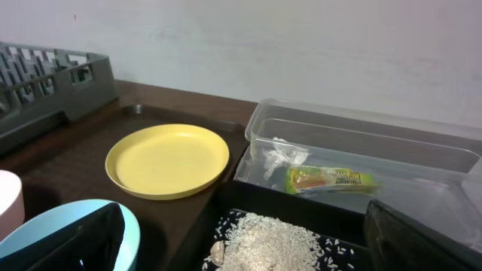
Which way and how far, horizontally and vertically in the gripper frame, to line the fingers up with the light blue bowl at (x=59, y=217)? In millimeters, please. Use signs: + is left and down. (180, 105)
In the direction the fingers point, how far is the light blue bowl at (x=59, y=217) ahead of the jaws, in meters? 0.112
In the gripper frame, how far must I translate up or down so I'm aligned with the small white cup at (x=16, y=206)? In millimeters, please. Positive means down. 109
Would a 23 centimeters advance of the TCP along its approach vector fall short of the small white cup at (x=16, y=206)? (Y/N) N
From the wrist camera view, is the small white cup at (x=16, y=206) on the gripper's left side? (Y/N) Y
